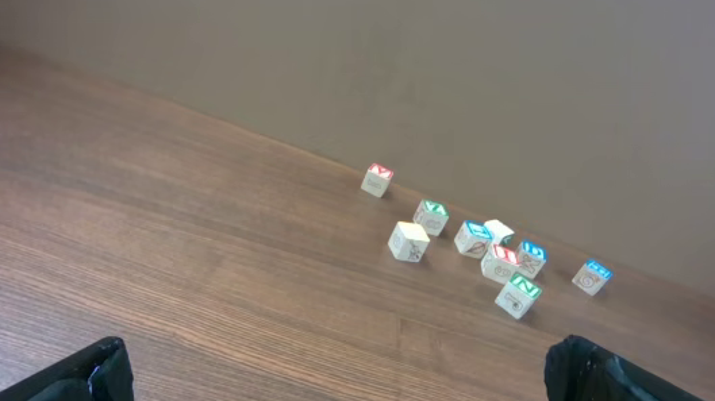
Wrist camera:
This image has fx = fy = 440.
Forward gap along the tool axis between gripper tips and the blue-faced cube near (473, 238)?
374 millimetres

Forward gap along the tool axis between gripper tips and the cream cube near (500, 265)?
338 millimetres

How far apart sideways are the gripper tips and the cream cube near (500, 265), and in what direction?
170 millimetres to the right

how much to nudge the hand left or right for the blue-faced cube near (473, 238)
147 millimetres to the right

